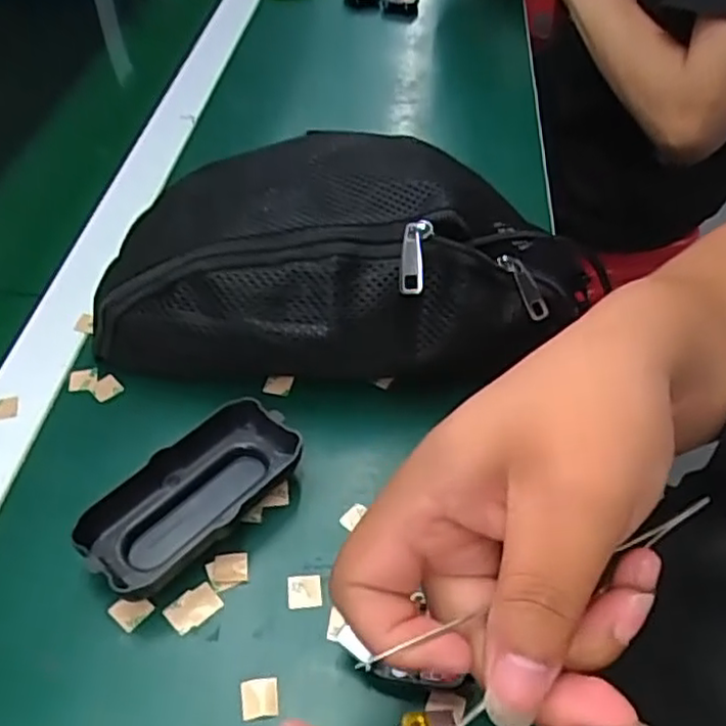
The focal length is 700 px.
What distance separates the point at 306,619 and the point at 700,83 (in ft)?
1.88

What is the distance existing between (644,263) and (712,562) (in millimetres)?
885

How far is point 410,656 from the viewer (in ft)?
0.65

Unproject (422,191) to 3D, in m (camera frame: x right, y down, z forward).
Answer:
(0.032, -0.093, 0.378)

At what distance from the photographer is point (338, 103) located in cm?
79.5

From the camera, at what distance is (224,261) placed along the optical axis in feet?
1.19

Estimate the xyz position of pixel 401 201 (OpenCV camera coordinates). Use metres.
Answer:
(0.021, -0.087, 0.377)

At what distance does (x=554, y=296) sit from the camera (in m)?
0.39

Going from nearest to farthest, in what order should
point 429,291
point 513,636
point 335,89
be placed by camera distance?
point 513,636 < point 429,291 < point 335,89

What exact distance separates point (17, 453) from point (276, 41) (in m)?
0.57

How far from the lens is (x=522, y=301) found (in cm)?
38.6

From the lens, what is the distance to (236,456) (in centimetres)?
37.1

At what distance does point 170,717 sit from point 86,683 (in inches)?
1.54

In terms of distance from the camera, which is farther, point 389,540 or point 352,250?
point 352,250

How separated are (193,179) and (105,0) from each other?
4.075 ft

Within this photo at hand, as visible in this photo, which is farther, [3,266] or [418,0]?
[3,266]

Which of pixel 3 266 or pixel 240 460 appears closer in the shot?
pixel 240 460

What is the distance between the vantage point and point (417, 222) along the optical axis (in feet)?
1.19

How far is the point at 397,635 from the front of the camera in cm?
20.1

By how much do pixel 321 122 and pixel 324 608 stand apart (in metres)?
0.64

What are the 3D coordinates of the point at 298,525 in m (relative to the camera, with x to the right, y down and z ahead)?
(-0.033, 0.082, 0.352)

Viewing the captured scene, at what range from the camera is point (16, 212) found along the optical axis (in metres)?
1.37

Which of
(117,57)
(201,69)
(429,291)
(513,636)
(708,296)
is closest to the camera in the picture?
(513,636)
